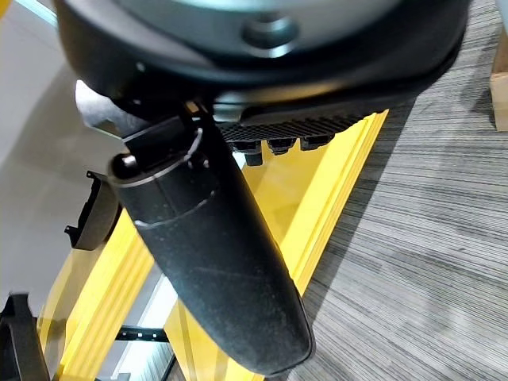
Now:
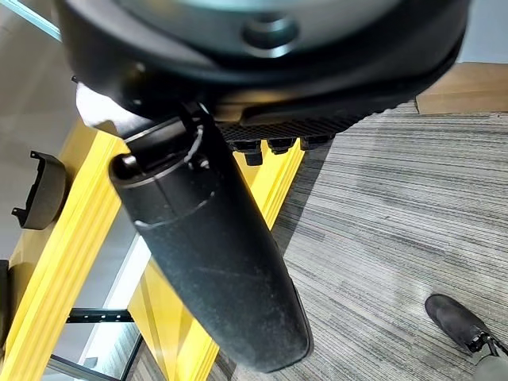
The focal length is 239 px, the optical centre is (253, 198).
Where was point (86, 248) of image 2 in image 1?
[135, 273]
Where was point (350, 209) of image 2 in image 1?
[413, 237]
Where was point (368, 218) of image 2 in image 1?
[437, 249]
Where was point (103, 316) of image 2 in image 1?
[140, 334]
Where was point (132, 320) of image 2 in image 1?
[167, 340]
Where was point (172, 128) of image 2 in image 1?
moved
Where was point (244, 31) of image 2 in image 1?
on the gripper
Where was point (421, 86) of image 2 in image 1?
on the gripper
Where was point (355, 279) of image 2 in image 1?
[423, 322]
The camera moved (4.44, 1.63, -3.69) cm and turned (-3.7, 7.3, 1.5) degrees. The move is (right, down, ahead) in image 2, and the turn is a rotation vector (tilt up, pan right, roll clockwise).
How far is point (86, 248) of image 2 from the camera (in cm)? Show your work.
Same point in image 1: (135, 273)
Lens distortion: small
With the camera's turn undone = (135, 273) rotated by (3.7, -7.3, -1.5) degrees = (99, 265)
Parallax in y = 265 - 248 = 17 px
Pixels from centre = 265 - 198 = 67 px
Depth = (focal length * move down - pixels from centre * move ahead) / parallax = (239 * 1.63 - 67 * (-3.69)) / 17 = (389.57 - (-247.23)) / 17 = 636.8 / 17 = 37.5 cm
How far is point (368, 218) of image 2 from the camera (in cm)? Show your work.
Same point in image 1: (437, 249)
Lens distortion: small
With the camera's turn undone = (437, 249) rotated by (3.7, -7.3, -1.5) degrees = (392, 226)
Parallax in x = 392 - 368 = 24 px
Pixels from centre = 392 - 253 = 139 px
Depth = (focal length * move right - pixels from centre * move ahead) / parallax = (239 * 4.44 - 139 * (-3.69)) / 24 = (1061.16 - (-512.91)) / 24 = 1574.07 / 24 = 65.6 cm
